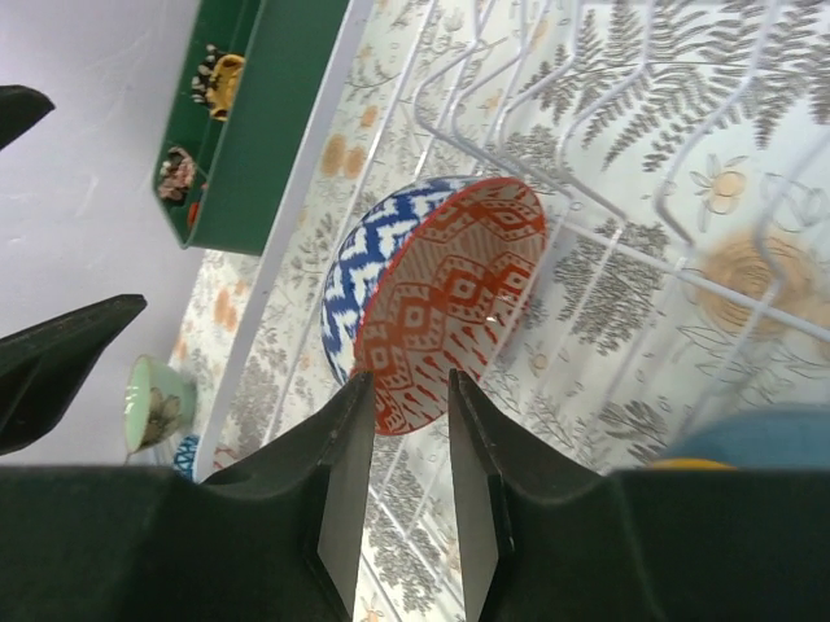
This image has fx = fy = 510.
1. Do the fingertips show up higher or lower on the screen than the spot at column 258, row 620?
higher
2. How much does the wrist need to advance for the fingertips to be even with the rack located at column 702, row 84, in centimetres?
13.6
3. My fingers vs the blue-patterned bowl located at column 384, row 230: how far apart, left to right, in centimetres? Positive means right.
-1.0
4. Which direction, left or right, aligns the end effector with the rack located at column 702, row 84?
right
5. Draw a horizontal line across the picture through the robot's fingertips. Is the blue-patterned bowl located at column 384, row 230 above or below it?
above
